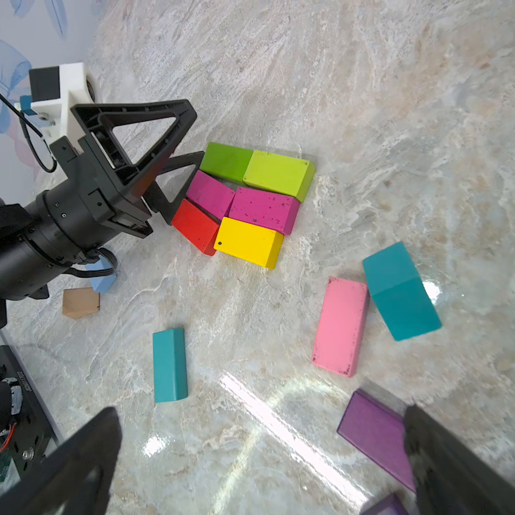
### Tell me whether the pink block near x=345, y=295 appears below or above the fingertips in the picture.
above

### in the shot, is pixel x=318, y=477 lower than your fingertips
yes

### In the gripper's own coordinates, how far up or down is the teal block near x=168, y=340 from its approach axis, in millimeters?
down 101

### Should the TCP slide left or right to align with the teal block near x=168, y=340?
left

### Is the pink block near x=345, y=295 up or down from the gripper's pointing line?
down

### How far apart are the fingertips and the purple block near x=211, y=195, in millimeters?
223

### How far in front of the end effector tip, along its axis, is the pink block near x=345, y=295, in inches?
4.2

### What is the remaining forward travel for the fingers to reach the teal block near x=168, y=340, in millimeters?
150

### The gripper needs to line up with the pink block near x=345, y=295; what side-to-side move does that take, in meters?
right 0.054

